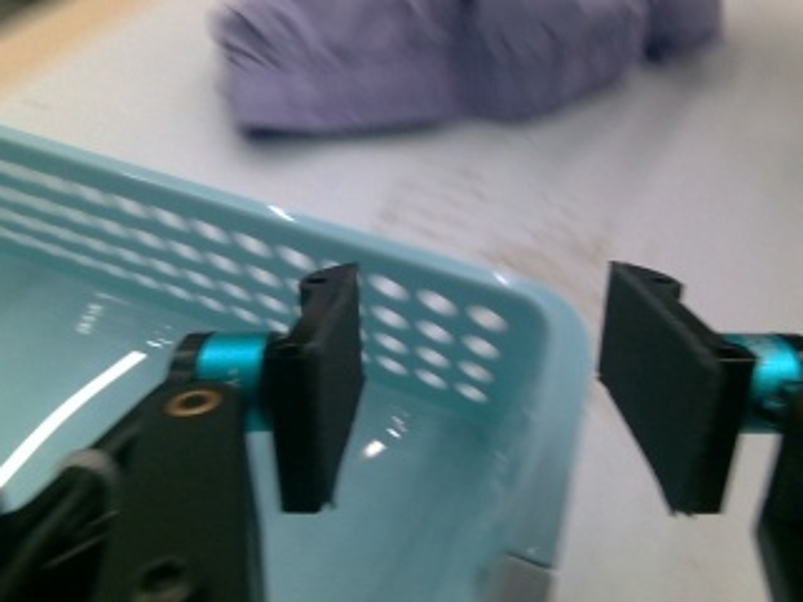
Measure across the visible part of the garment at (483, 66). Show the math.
True size ≈ 21.9 cm
Endpoints: (227, 66), (628, 66)
Size in pixels = 628 - 227 = 401 px
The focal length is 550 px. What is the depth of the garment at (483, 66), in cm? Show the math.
Depth = focal length × true size / size in pixels = 550 × 21.9 / 401 = 30.0 cm
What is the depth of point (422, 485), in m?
0.197
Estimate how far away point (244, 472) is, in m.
0.061
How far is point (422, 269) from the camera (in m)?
0.163
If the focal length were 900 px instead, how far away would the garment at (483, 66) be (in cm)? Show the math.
Depth = focal length × true size / size in pixels = 900 × 21.9 / 401 = 49.2 cm
